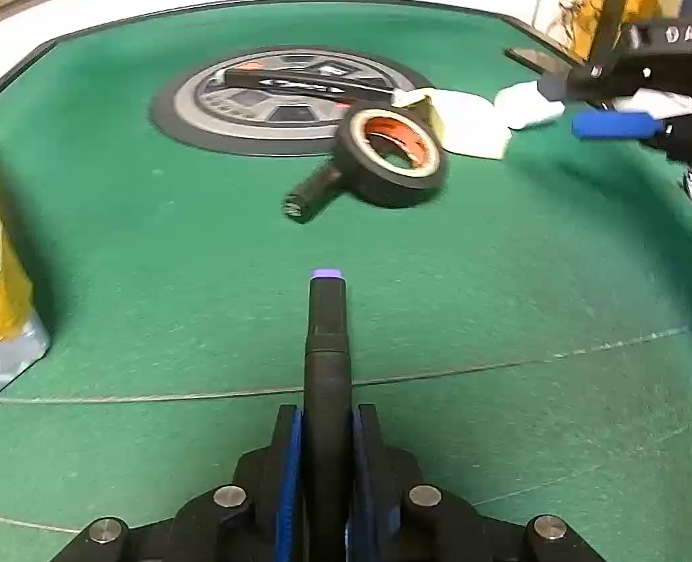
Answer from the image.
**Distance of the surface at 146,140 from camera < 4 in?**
No.

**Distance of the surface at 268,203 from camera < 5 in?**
No.

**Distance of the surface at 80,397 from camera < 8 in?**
Yes.

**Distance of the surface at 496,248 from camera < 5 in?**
No.

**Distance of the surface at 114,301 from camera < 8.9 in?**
Yes.

